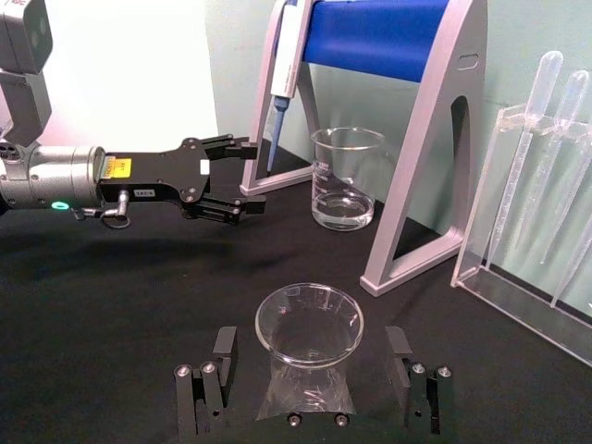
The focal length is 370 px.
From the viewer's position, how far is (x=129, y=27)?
2.788 ft

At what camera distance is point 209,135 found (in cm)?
107.1

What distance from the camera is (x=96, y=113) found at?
90.2cm

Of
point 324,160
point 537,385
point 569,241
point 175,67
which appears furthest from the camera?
point 175,67

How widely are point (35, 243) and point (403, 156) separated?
459mm

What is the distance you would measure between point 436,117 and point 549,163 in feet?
0.44

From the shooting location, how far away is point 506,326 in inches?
13.35

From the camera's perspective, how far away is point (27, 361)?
308 mm

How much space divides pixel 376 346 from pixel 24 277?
389mm

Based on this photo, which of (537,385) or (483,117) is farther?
(483,117)

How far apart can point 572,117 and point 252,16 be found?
2.102ft

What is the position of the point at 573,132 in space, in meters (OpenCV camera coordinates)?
(0.209, -0.067, 0.270)

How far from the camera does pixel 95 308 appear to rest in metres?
0.36

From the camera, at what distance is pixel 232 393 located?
28.3 cm

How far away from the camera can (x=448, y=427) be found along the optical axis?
0.12 metres

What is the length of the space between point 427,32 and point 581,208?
0.705 ft

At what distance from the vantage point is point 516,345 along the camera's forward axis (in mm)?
319

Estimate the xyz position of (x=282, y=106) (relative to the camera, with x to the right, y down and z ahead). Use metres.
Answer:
(-0.014, -0.146, 0.460)

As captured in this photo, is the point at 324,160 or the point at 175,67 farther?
the point at 175,67

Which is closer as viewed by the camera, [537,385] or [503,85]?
[537,385]

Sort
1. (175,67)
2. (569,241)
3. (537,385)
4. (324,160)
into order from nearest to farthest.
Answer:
(537,385), (569,241), (324,160), (175,67)

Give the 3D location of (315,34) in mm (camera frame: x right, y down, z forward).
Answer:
(26, -221, 427)

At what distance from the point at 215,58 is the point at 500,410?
94.2cm
